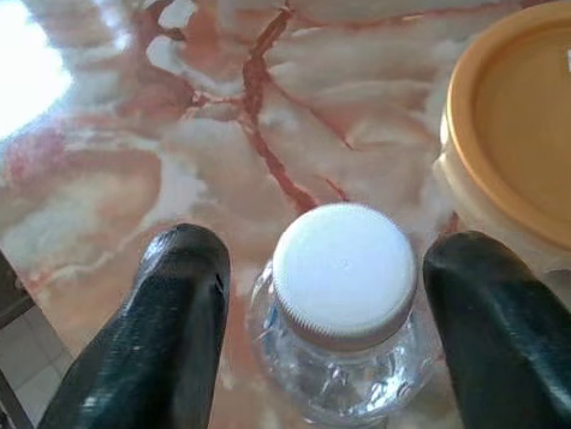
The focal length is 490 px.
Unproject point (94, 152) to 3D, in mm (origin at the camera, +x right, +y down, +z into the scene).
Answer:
(-110, -36, 282)

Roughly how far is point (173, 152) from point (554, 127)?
19.2cm

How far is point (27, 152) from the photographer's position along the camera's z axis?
0.287 metres

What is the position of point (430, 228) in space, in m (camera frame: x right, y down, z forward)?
(0.073, 0.007, 0.241)

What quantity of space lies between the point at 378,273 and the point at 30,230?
0.230 meters

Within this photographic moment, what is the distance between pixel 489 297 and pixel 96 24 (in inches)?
12.90

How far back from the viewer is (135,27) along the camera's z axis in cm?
32.5

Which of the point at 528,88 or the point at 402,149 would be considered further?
the point at 402,149

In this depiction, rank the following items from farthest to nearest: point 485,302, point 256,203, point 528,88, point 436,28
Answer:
point 436,28 → point 256,203 → point 528,88 → point 485,302

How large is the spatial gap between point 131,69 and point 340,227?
0.253 metres

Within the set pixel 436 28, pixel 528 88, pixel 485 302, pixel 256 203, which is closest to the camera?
pixel 485 302

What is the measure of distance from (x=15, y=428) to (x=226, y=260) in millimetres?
1023

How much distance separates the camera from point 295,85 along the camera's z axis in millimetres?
290

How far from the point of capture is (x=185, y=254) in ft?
0.315

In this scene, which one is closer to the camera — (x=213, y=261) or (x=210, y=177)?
(x=213, y=261)

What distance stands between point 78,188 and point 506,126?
0.723 ft

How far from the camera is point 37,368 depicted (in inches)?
37.41

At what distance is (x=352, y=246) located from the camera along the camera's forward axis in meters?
0.097

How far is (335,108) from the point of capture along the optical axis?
0.918 ft

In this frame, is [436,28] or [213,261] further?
[436,28]

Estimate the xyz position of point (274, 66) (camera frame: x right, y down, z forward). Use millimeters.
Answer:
(-6, -89, 298)

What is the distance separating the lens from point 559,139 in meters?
0.204

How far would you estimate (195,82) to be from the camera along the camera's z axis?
0.298 meters
